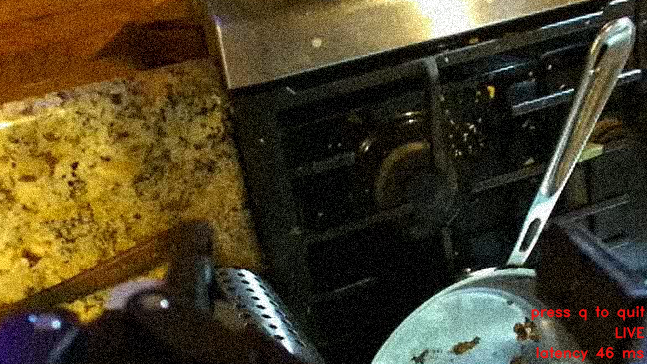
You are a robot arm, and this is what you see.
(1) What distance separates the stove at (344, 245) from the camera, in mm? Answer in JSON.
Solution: {"answer_mm": 553}
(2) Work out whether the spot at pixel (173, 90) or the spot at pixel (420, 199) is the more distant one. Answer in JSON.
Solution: {"answer": "spot at pixel (420, 199)"}
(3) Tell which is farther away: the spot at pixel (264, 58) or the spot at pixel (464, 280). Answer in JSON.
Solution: {"answer": "spot at pixel (464, 280)"}
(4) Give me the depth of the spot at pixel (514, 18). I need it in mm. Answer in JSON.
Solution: {"answer_mm": 552}
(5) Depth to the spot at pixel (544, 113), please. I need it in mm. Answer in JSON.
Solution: {"answer_mm": 595}
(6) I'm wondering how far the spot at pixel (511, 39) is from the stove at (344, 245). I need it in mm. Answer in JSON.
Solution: {"answer_mm": 230}
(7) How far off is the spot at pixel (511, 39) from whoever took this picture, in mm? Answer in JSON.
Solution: {"answer_mm": 552}
